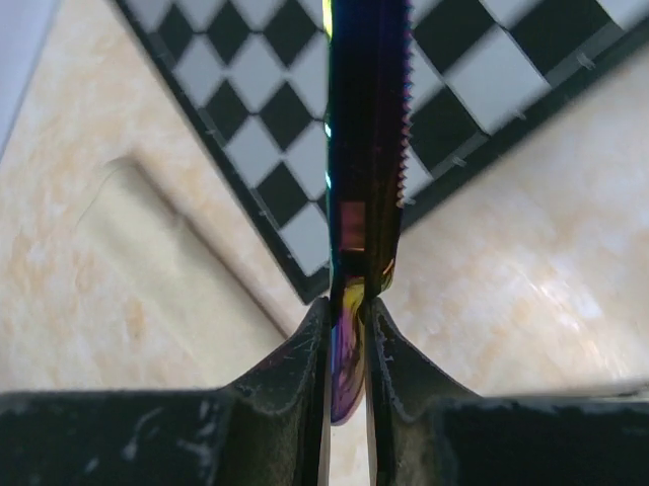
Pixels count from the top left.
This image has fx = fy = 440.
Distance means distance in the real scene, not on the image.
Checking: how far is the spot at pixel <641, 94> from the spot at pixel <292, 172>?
Roughly 19.6 centimeters in a straight line.
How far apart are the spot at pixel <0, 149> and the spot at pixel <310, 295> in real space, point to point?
Around 44.9 centimeters, point to point.
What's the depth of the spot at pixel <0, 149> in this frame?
Depth: 52.8 centimeters.
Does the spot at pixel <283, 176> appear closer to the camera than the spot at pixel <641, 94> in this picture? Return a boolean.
False
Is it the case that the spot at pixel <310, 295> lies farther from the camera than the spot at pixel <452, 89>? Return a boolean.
True
